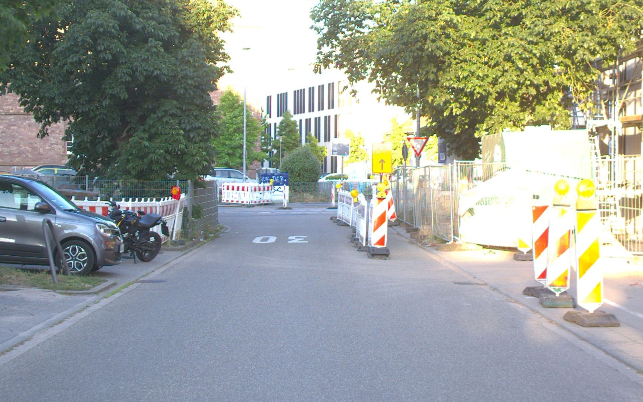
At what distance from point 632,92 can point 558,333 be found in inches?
1158

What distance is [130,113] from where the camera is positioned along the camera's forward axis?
3338cm

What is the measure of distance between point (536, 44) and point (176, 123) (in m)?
9.14

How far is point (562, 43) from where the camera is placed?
30.0 meters

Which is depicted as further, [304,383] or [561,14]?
[561,14]

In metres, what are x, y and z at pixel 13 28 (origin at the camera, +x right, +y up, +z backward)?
(-4.22, 2.34, -17.80)

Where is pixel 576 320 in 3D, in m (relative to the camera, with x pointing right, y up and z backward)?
(2.86, -1.34, -14.62)

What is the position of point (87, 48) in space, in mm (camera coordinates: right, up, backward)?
(-5658, 3648, -31368)

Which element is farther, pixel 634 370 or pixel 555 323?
pixel 555 323

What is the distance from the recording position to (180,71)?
3247cm

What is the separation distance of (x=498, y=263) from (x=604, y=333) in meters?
11.8

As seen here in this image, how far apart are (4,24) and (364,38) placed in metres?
16.3

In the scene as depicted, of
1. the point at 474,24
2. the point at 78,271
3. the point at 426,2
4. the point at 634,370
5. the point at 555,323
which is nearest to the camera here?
the point at 634,370

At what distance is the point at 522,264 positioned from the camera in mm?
25411

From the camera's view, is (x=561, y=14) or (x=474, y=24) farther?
(x=474, y=24)

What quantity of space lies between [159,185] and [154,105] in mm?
2236

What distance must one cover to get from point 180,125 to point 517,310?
56.8 ft

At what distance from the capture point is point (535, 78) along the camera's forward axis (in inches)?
1189

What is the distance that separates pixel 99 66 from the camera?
3141cm

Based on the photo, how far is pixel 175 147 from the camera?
105 feet

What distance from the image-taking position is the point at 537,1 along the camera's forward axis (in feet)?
100

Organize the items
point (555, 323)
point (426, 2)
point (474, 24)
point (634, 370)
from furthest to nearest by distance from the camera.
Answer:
point (474, 24), point (426, 2), point (555, 323), point (634, 370)

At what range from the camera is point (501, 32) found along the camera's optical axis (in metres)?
31.4
